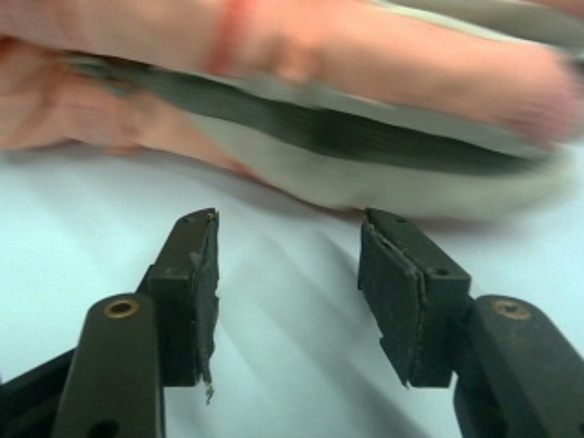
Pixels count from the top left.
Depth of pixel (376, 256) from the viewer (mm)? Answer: Pixel (376, 256) has a depth from the camera of 89 mm.
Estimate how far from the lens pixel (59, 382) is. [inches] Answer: Pixel (59, 382) has a depth from the camera of 2.3 in.
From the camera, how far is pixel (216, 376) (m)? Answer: The distance from the camera to pixel (216, 376) is 0.111 m.
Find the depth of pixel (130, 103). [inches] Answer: Pixel (130, 103) lies at roughly 4.7 in from the camera.
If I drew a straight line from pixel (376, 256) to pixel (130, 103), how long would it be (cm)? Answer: Between pixel (376, 256) and pixel (130, 103), the distance is 8.8 cm.
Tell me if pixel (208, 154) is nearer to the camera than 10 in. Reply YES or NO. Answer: YES
